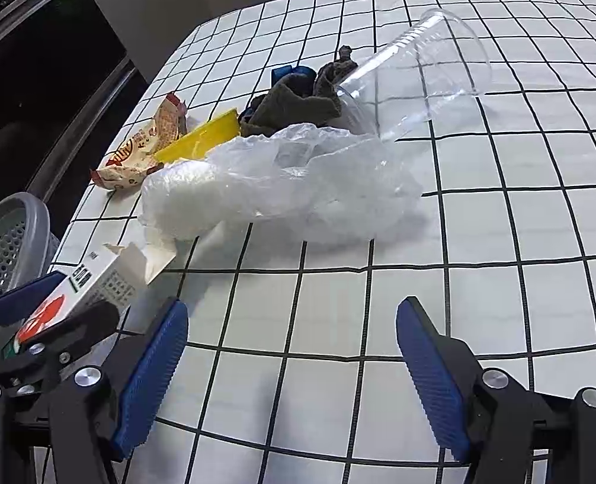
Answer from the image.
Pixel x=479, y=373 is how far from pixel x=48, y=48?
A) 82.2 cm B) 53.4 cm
A
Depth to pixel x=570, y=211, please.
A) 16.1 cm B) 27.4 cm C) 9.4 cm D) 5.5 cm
A
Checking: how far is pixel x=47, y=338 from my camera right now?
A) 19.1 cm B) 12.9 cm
B
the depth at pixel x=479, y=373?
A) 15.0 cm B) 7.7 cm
B
